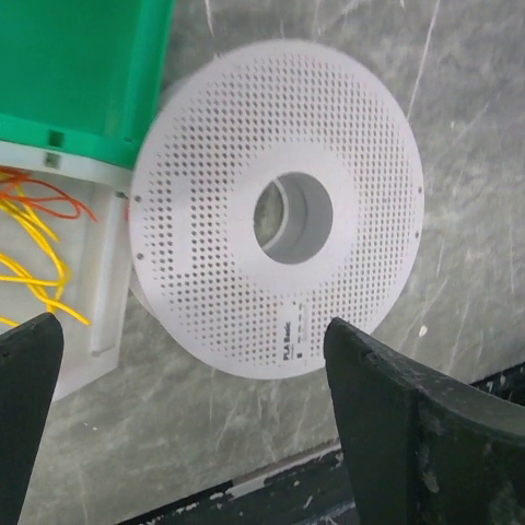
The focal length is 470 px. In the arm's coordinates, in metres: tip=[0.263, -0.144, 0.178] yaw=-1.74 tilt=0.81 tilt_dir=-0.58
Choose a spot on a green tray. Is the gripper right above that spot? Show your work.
Green tray: pixel (23, 71)
Where the gripper would land: (113, 262)
Offset right in the picture ≈ -0.042 m
Offset up in the picture ≈ 0.108 m
Picture right, in the arm's axes = (cos(yaw), sin(yaw)) = (cos(-1.74), sin(-1.74)) = (-0.168, -0.986)
Picture up, in the arm's axes = (-sin(yaw), cos(yaw)) = (0.986, -0.168)
Move = offset right × picture right + offset up × picture up = -0.042 × (-0.168, -0.986) + 0.108 × (0.986, -0.168) = (0.114, 0.023) m
Target = tip + move = (0.263, -0.144) + (0.114, 0.023) = (0.377, -0.121) m
Length of the move = √(0.114² + 0.023²) = 0.116 m
Lined up (within 0.02 m)? 0.116 ≥ 0.02, so no
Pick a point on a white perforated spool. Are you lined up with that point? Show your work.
White perforated spool: pixel (284, 109)
Where the gripper would land: (113, 262)
Offset right in the picture ≈ 0.093 m
Offset up in the picture ≈ 0.086 m
Picture right, in the arm's axes = (cos(yaw), sin(yaw)) = (cos(-1.74), sin(-1.74)) = (-0.168, -0.986)
Picture up, in the arm's axes = (-sin(yaw), cos(yaw)) = (0.986, -0.168)
Move = offset right × picture right + offset up × picture up = 0.093 × (-0.168, -0.986) + 0.086 × (0.986, -0.168) = (0.069, -0.106) m
Target = tip + move = (0.263, -0.144) + (0.069, -0.106) = (0.332, -0.250) m
Length of the move = √(0.069² + (-0.106)²) = 0.126 m
Lined up (within 0.02 m)? 0.126 ≥ 0.02, so no
